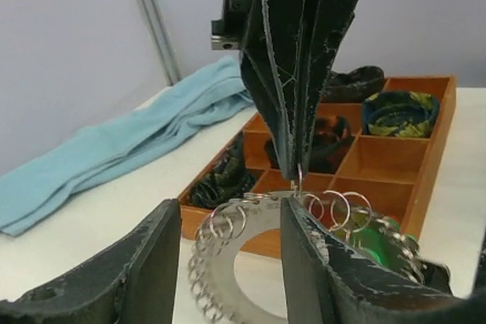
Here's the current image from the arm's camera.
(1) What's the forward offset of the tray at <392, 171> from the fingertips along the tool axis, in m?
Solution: 0.229 meters
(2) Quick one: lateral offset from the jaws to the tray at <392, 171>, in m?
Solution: 0.191 meters right
